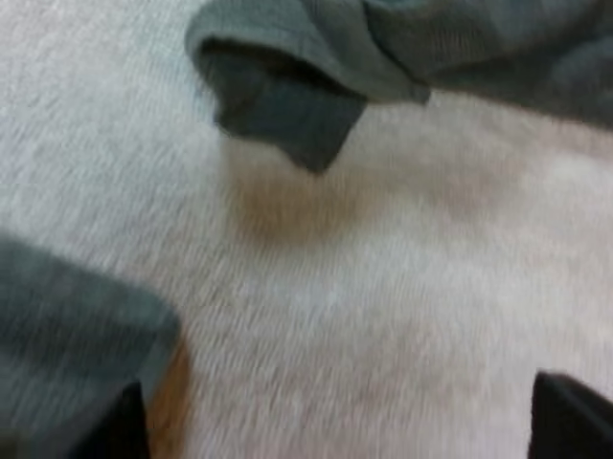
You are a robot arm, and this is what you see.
Please tell me the depth of the spot at (365, 329) as seen from the camera. Answer: 26.0 cm
By what amount is the spot at (504, 233) deeper than the spot at (135, 332)? Answer: 7.3 cm
Checking: how far is the spot at (329, 412) from my camera right now? Answer: 24.6 cm
distance camera the spot at (190, 340) Answer: 23.3 cm
